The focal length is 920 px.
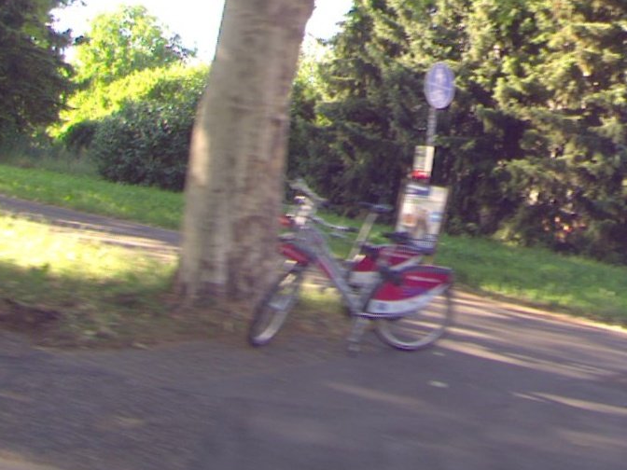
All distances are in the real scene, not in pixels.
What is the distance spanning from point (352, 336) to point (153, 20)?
78582 millimetres

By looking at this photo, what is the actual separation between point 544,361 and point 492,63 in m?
17.3

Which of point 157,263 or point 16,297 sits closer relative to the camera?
point 16,297

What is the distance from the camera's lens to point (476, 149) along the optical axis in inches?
916

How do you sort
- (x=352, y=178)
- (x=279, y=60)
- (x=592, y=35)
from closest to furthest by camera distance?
(x=279, y=60) < (x=592, y=35) < (x=352, y=178)

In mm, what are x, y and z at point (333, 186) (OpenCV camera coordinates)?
(651, -1386, 27408)

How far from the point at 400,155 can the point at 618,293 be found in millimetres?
12778

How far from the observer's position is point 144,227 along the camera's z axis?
16.0 meters

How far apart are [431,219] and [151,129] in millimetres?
20443

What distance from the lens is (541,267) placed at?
16991mm

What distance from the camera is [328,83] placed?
27.5 metres

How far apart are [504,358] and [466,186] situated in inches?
643

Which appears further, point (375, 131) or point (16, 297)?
point (375, 131)

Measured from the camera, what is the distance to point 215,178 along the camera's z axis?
7.57 m

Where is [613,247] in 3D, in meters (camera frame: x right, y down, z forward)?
(6.79, 0.30, 20.18)

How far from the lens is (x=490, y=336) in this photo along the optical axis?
337 inches

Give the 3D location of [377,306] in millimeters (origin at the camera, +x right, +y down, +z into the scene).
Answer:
(505, 528, 7159)

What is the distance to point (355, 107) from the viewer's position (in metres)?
26.6

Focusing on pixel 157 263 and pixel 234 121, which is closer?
pixel 234 121

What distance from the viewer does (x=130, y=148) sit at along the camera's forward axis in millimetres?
31642

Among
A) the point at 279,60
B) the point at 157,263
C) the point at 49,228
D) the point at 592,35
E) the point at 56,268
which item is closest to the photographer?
the point at 279,60

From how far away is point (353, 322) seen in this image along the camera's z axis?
721cm

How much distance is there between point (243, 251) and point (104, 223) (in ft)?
28.6
